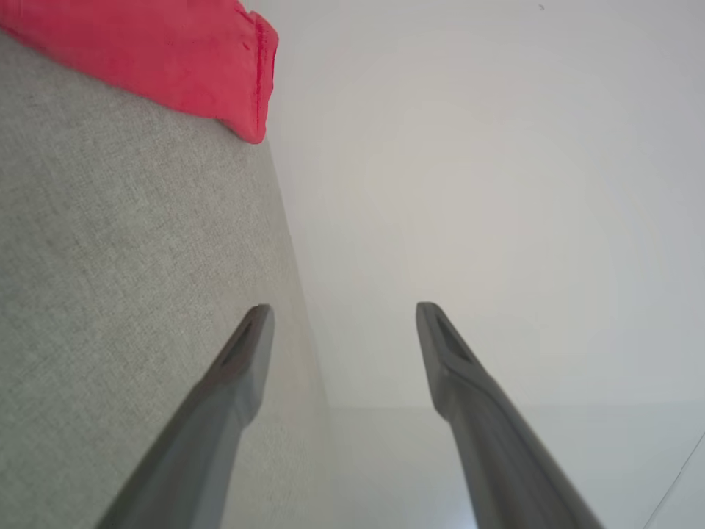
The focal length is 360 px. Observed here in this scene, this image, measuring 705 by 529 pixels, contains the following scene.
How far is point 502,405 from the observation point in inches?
2.75

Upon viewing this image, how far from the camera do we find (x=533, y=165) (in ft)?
1.747

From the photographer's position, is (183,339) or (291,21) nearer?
(183,339)

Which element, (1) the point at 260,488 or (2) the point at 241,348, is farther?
(1) the point at 260,488

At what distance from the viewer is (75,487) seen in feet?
0.440

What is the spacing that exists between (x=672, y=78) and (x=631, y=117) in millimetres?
57

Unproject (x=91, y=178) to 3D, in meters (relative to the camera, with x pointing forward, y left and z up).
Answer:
(0.152, 0.111, 0.037)

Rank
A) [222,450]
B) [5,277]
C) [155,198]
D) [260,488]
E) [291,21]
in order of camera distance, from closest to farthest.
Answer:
[222,450]
[5,277]
[155,198]
[260,488]
[291,21]

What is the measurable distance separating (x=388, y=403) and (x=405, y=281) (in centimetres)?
34.2

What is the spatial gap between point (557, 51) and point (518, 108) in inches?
3.04

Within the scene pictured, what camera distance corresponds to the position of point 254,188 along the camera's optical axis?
0.325 m

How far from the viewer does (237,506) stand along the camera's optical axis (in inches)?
9.44

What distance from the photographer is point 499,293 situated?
63.7 cm

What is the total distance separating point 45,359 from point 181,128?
14.8 centimetres

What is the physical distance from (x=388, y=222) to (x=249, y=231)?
35.2 centimetres

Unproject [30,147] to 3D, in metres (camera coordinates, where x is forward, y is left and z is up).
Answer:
(0.128, 0.117, 0.043)

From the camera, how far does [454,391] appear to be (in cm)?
7.7

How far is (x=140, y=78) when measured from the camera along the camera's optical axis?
0.560 ft

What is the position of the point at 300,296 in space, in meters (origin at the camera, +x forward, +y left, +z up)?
(0.469, 0.067, -0.042)

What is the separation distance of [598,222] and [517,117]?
0.669ft

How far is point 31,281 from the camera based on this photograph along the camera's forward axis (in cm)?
12.5

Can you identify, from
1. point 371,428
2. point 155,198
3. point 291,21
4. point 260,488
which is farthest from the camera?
point 371,428

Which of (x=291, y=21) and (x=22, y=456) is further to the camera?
(x=291, y=21)
